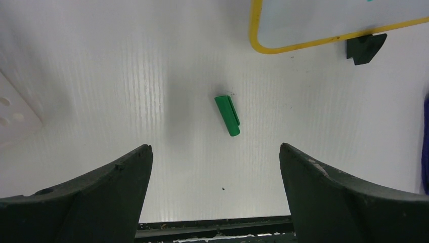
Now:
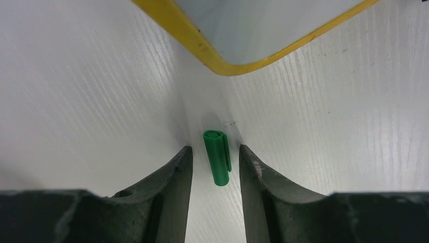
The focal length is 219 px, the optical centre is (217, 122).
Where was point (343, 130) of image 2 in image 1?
[296, 124]
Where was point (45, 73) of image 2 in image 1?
[131, 17]
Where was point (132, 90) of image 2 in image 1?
[180, 49]
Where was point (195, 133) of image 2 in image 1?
[207, 93]
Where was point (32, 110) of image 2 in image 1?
[105, 36]
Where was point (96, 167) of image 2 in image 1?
[125, 95]
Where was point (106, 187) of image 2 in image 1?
[122, 115]
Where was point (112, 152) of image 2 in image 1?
[143, 87]
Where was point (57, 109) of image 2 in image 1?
[124, 42]
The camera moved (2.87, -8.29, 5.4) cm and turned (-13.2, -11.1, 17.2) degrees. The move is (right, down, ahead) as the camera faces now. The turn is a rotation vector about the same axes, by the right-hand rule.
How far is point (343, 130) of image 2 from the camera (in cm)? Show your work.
In image 1: (296, 124)
Lens distortion: small
Without the rotation = (296, 124) rotated by (13.2, 11.1, -17.2) degrees = (341, 37)
Parallax in y = 37 - 130 = -93 px
Pixels from centre = 37 - 122 = -85 px
Depth = (focal length * move down - pixels from centre * move ahead) / parallax = (219 * (-8.29) - (-85) * 5.4) / (-93) = (-1815.51 - (-459)) / (-93) = -1356.51 / (-93) = 14.6 cm
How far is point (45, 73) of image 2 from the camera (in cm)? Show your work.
In image 1: (131, 17)
Lens distortion: small
Without the rotation = (131, 17) rotated by (13.2, 11.1, -17.2) degrees = (133, -15)
Parallax in x = 133 - 45 = 88 px
Pixels from centre = 133 - 217 = -84 px
Depth = (focal length * move right - pixels from centre * move ahead) / parallax = (219 * 2.87 - (-84) * 5.4) / 88 = (628.53 - (-453.6)) / 88 = 1082.13 / 88 = 12.3 cm
